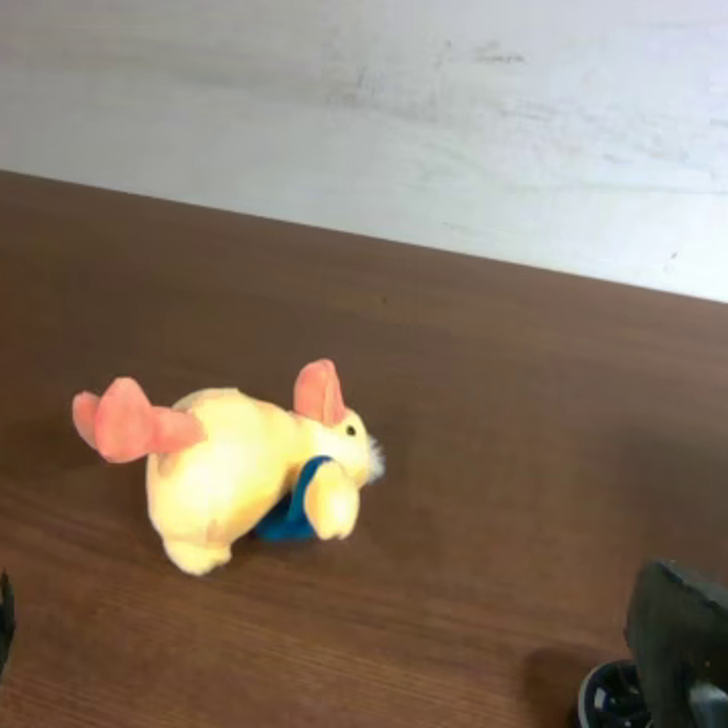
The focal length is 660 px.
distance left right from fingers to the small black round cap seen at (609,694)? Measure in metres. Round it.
Just about 0.10 m right.
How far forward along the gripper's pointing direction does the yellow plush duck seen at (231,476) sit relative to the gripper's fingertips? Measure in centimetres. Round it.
15 cm forward.
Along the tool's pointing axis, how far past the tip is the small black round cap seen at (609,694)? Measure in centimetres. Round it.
Something like 9 cm.
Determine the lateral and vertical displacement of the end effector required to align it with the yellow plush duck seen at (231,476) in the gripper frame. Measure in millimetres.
It's 39 mm left and 89 mm down.
